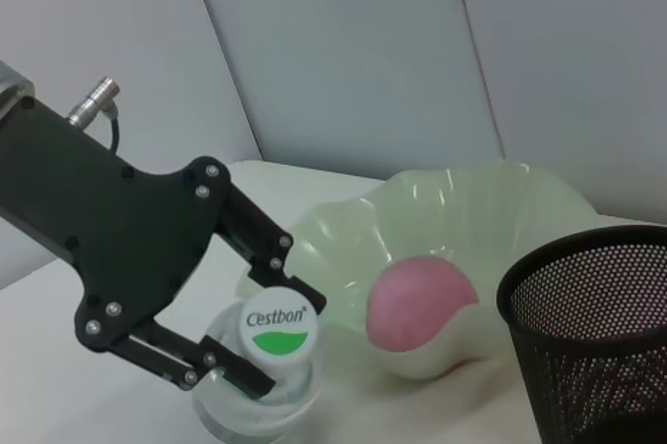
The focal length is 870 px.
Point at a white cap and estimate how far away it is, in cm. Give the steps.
Position in the image: (278, 322)
Opposite edges: (239, 348), (314, 311)
Span in pixels = √((314 − 239)² + (348 − 311)²) = 84 px
Physical span ≈ 3.6 cm
Depth = focal length × physical span / span in pixels = 870 × 3.6 / 84 = 37.3 cm
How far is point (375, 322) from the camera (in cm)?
48.4
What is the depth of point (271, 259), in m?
0.379
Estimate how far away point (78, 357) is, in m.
0.668
